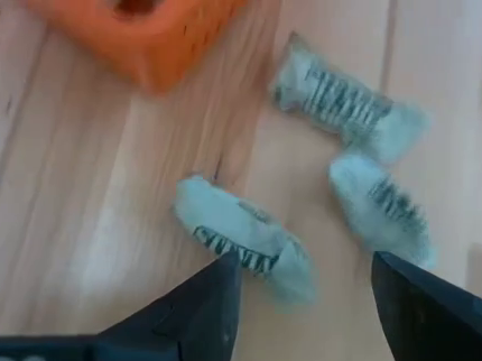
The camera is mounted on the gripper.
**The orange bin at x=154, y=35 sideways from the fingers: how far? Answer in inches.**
Close to 1.3 inches left.

